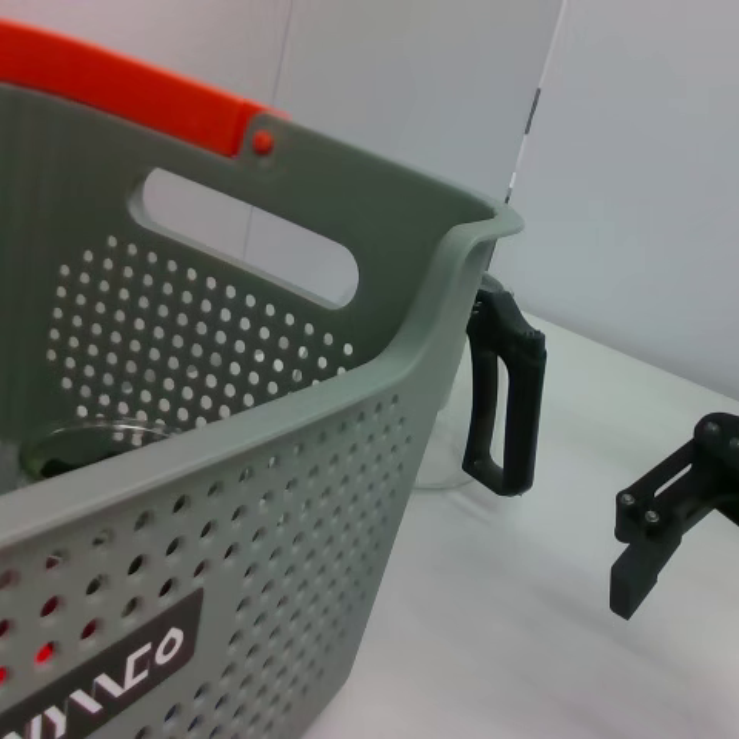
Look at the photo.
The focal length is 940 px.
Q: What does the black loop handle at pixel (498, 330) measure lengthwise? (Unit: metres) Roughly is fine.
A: around 0.11 m
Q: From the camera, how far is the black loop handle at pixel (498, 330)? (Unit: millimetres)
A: That's 491 mm.
